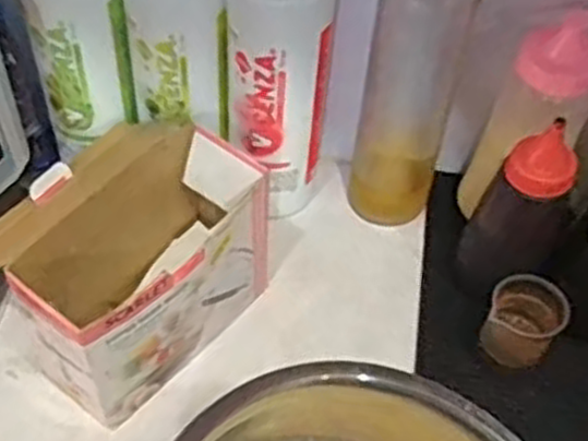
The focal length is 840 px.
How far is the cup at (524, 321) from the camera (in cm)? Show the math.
Edge pixels: (523, 274), (523, 369)
True size ≈ 7.1 cm
Size in pixels = 369 − 274 = 95 px
Distance from the camera = focal length × true size ÷ size in pixels = 840 × 7.1 ÷ 95 = 62.8 cm
